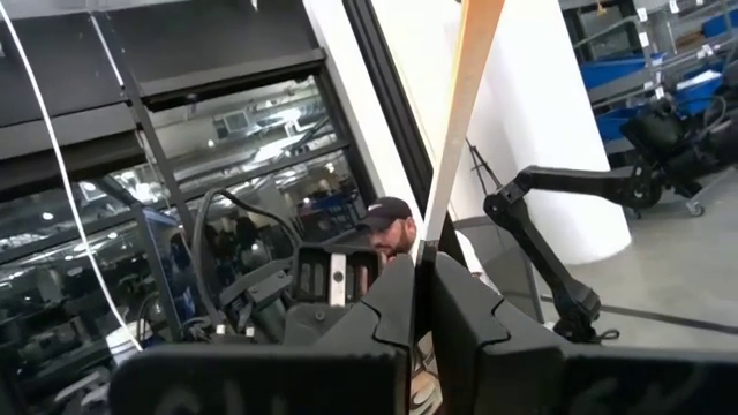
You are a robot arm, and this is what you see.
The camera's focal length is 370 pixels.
quick check: the surface at [83, 104] or the surface at [68, 301] closer to cam? -> The surface at [68, 301].
In this picture, how far from the camera is the surface at [526, 44]? Report lengths in meters. -> 2.88 metres.
Kindly provide the distance between the surface at [286, 31] and the surface at [68, 301]. Report lengths in meters. -> 3.01 metres.
What's the difference between how far the surface at [286, 31] is and how far the surface at [712, 293] is from the camera? Report lengths in meters. -> 1.06 metres.
dist the surface at [712, 293] to the surface at [156, 136]? Report lengths in meters. -> 3.90 metres.
Measure how far the surface at [526, 44] and the surface at [695, 146] are from each other. Report lengths in meters. -> 2.81 metres.
